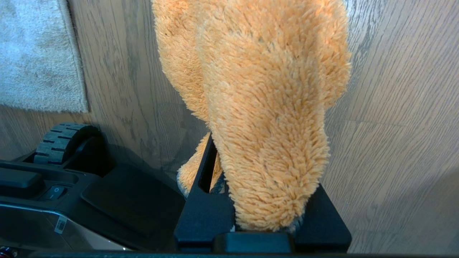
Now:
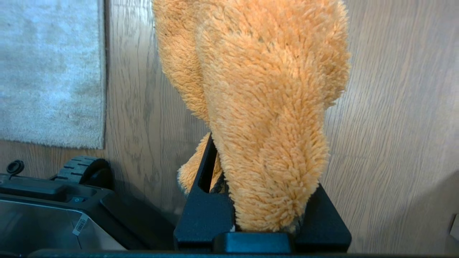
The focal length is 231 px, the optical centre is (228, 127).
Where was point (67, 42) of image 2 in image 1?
out of view
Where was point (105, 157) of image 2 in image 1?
[93, 121]
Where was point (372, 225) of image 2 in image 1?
[391, 193]
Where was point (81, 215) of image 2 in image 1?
[59, 216]
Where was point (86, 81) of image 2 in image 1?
[46, 29]
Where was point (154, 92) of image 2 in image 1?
[137, 42]
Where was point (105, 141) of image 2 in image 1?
[89, 103]
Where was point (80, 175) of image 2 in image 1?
[62, 151]
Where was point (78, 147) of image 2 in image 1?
[58, 111]
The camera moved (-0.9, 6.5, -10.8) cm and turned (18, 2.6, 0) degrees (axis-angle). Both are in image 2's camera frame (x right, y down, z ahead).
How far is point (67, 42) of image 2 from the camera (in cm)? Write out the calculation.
In image 1: out of view, so can't triangulate
Depth: about 52.0 cm
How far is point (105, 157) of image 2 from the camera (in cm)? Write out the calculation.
In image 1: (93, 121)
Lens distortion: small
Without the rotation = (93, 121) rotated by (-18, -2.6, 0) degrees = (72, 196)
Shift in y = 196 - 157 = 39 px
Pixels from centre = 196 - 127 = 69 px
Depth = (focal length * move down - pixels from centre * move ahead) / shift = (231 * 6.5 - 69 * (-10.8)) / 39 = (1501.5 - (-745.2)) / 39 = 2246.7 / 39 = 57.6 cm
